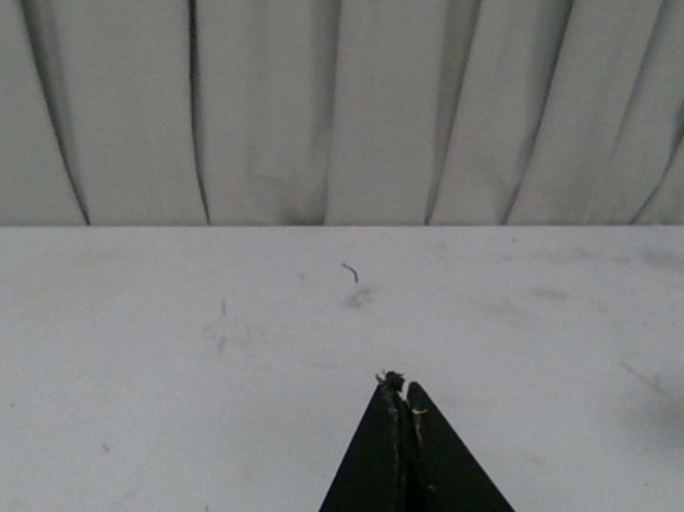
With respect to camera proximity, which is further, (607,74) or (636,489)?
(607,74)

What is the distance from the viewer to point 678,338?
57.3 cm

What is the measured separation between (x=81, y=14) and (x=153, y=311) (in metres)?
0.254

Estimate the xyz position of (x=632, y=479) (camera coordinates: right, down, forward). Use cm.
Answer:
(19.1, 14.7, 44.5)

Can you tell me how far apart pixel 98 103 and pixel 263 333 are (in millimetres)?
254

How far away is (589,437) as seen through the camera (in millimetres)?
475

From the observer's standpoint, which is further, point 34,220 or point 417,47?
point 34,220

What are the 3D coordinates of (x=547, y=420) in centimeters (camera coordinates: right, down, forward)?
(14.8, 11.9, 48.7)

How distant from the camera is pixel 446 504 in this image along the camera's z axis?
74 millimetres

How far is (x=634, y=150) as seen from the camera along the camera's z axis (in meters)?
0.657

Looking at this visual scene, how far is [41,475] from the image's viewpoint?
16.63 inches

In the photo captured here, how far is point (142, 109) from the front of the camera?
596 mm

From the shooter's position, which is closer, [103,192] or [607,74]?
[607,74]

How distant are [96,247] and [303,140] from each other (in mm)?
227

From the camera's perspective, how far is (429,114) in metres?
0.615

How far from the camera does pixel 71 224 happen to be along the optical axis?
2.224 ft

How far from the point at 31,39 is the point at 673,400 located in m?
0.594
